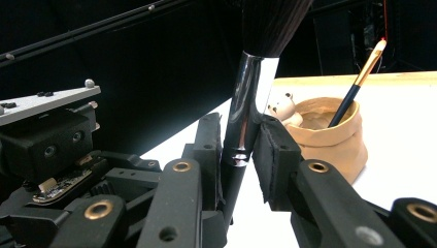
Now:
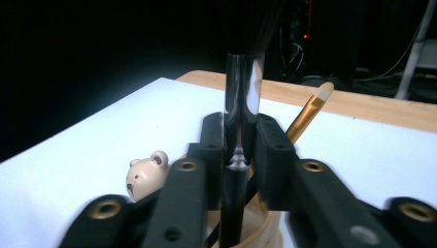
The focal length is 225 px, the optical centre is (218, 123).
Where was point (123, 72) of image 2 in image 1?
[208, 94]
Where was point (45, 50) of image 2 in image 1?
[156, 81]
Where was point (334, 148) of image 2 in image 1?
[409, 107]
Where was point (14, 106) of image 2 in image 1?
[137, 125]
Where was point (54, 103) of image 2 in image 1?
[160, 121]
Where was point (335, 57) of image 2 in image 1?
[424, 54]
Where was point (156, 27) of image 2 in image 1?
[232, 53]
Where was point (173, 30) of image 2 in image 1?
hidden
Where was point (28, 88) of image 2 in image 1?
[145, 110]
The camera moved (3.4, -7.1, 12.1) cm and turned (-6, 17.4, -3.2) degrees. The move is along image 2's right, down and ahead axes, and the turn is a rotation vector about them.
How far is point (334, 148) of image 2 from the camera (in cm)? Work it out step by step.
Match in image 1: (409, 107)
Lens distortion: small
Without the rotation = (409, 107) rotated by (6, -17.4, 3.2) degrees = (315, 95)
Parallax in y = 95 - 148 = -53 px
Pixels from centre = 95 - 123 = -28 px
Depth = (focal length · move down - pixels from centre · move ahead) / parallax = (225 · (-7.1) - (-28) · 12.1) / (-53) = (-1597.5 - (-338.8)) / (-53) = -1258.7 / (-53) = 23.7 cm
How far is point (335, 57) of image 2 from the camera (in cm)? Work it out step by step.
Match in image 1: (424, 54)
Lens distortion: small
Without the rotation = (424, 54) rotated by (6, -17.4, 3.2) degrees = (331, 51)
Parallax in y = 51 - 57 = -6 px, too small to triangulate
Estimated depth ≈ 149.8 cm
